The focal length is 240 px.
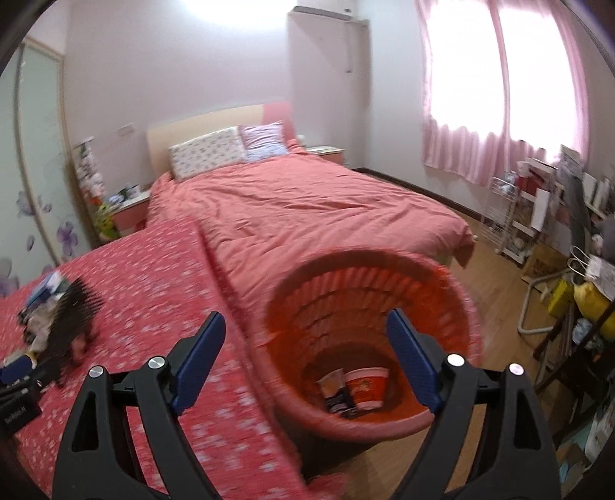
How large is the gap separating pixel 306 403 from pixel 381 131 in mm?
3032

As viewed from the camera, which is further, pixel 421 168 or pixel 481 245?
pixel 421 168

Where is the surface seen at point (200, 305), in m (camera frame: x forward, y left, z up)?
(0.265, 0.131, -0.066)

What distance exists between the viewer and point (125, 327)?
0.746 feet

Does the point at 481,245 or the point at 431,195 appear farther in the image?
the point at 431,195

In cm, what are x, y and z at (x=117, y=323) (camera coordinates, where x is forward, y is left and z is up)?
(23.1, 25.5, -9.7)

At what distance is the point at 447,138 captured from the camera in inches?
71.72

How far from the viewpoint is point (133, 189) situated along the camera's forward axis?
1.668m

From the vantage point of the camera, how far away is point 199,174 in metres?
1.771

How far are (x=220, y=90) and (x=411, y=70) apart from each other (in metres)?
1.993

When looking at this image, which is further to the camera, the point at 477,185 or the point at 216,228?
the point at 477,185

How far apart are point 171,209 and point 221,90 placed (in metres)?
1.405

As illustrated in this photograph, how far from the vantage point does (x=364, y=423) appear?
15.4 centimetres

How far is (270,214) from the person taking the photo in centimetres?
107.0

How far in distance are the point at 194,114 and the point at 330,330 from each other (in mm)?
2259

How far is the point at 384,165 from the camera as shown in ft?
9.070

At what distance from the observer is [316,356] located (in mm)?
416

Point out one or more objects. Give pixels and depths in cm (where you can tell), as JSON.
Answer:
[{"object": "snack wrapper", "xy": [335, 389], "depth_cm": 36.4}, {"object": "pink cover", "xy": [308, 208], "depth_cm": 109.7}, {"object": "cluttered rack", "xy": [519, 215]}, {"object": "red paper cup", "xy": [365, 387], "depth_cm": 35.8}, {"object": "orange waste basket", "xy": [454, 308], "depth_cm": 25.5}, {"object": "wooden floor", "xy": [496, 277], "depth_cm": 123.2}]
